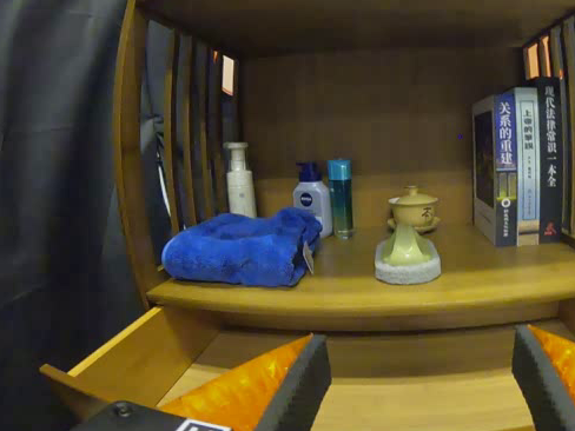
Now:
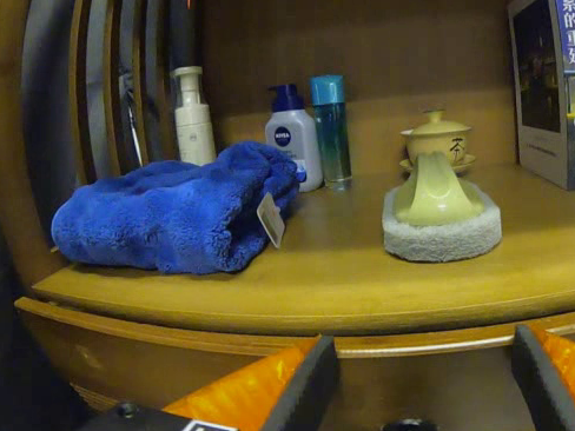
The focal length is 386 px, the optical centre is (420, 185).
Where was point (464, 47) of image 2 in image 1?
[438, 137]
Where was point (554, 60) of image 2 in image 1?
[492, 160]
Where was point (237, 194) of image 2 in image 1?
[294, 243]
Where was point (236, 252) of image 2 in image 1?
[294, 275]
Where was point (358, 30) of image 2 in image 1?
[362, 120]
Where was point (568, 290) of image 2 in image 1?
[465, 300]
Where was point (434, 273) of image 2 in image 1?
[400, 290]
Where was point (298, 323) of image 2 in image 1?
[332, 310]
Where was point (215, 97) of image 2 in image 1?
[255, 164]
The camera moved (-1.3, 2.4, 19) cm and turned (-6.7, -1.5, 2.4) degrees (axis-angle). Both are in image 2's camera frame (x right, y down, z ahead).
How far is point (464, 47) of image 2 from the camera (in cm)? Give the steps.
In image 1: (438, 137)
Lens distortion: too large to triangulate
Estimated depth ≈ 45.3 cm
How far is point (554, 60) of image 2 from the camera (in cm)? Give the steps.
In image 1: (492, 160)
Lens distortion: too large to triangulate
Estimated depth ≈ 32.0 cm
